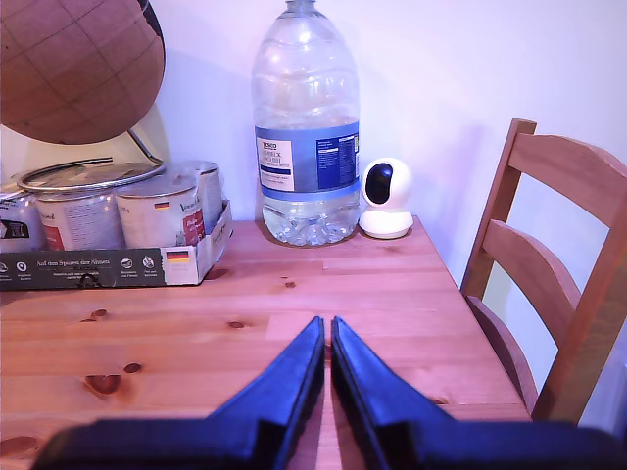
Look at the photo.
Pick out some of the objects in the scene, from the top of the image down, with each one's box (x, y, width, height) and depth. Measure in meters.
white tin can: [0, 183, 46, 70]; 0.508 m
white tin can: [36, 191, 88, 60]; 0.506 m
cardboard tray: [0, 201, 233, 90]; 0.499 m

